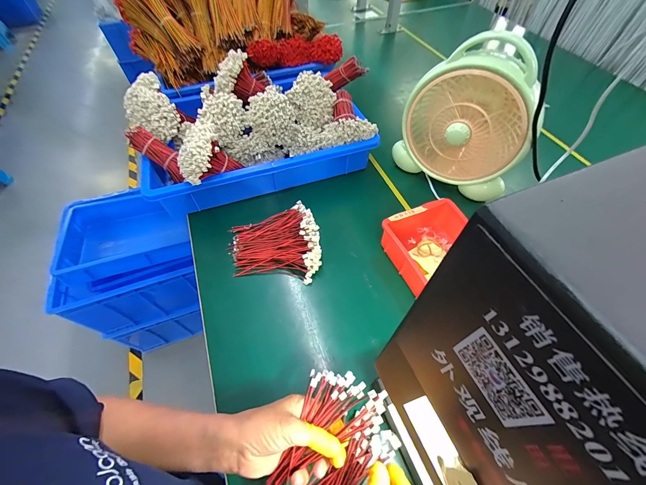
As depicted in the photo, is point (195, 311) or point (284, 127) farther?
point (195, 311)

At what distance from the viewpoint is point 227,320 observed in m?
0.424

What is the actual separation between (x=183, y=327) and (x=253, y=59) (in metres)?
0.977

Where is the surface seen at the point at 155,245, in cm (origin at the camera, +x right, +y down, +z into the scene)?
(-45.8, 0.8, 77.3)

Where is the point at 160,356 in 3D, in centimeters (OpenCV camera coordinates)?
(-61.3, 43.2, 106.9)

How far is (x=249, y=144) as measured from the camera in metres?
0.535

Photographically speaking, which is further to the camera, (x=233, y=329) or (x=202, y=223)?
(x=202, y=223)

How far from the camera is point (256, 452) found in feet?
0.888

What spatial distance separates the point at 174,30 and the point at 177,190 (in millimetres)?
451

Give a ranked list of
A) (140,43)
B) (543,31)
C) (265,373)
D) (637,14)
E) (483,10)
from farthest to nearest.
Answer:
(483,10) → (543,31) → (637,14) → (140,43) → (265,373)

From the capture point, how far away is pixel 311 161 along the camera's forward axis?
20.97 inches

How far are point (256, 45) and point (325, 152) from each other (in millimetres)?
365

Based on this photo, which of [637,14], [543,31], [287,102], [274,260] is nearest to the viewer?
[274,260]

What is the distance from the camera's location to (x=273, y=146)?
1.805 feet

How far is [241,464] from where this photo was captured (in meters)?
0.273

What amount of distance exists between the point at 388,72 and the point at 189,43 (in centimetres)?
83.8

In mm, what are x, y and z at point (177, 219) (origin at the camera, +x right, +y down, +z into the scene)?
(-389, -62, 755)

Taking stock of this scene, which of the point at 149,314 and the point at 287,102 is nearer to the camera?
the point at 287,102

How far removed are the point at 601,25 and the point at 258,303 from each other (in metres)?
1.299

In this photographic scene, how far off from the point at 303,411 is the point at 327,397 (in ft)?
0.097

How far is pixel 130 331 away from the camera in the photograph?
918 mm

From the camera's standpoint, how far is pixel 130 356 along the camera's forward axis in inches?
40.29

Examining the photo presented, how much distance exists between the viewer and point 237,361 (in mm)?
389
